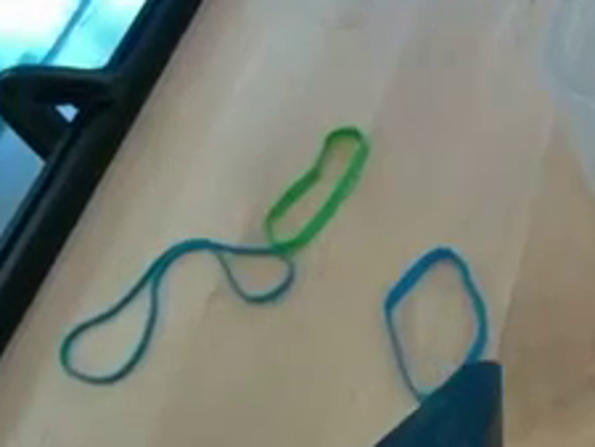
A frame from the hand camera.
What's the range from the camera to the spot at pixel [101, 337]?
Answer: The spot at pixel [101, 337] sits about 42.6 centimeters away.
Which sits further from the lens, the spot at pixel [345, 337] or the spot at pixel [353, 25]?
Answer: the spot at pixel [353, 25]
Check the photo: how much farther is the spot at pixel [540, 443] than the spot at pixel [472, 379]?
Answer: Roughly 21.2 centimeters farther from the camera.
